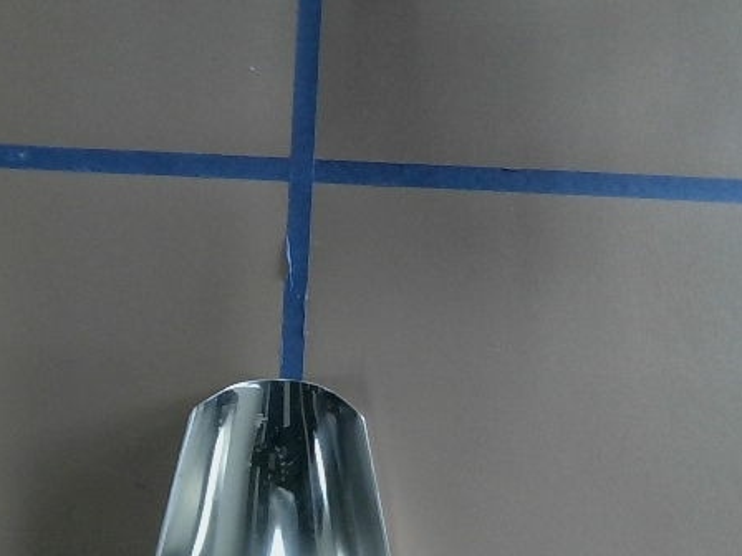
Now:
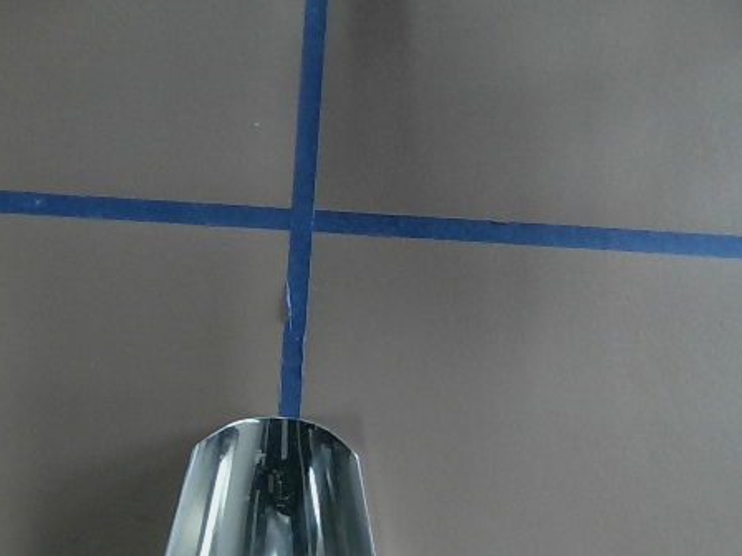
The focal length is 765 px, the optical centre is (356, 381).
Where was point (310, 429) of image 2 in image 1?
[314, 392]
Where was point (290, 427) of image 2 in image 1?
[293, 390]
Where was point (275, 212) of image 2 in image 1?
[274, 162]
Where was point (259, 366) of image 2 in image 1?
[259, 326]
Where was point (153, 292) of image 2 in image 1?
[145, 249]
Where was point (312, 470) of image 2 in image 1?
[316, 436]
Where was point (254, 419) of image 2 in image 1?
[254, 382]
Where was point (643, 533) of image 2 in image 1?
[664, 496]
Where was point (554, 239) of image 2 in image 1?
[569, 186]
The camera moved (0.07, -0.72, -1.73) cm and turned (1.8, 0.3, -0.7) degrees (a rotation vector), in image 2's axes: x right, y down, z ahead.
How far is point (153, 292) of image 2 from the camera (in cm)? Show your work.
Match in image 1: (145, 249)
Lens distortion: small
Without the rotation = (145, 249) rotated by (-1.8, -0.3, 0.7) degrees = (143, 271)
Shift in y = 271 - 292 = -21 px
Pixels from centre = 271 - 381 = -110 px
Depth = (focal length * move down - pixels from centre * move ahead) / shift = (765 * (-0.72) - (-110) * (-1.73)) / (-21) = (-550.8 - 190.3) / (-21) = -741.1 / (-21) = 35.3 cm
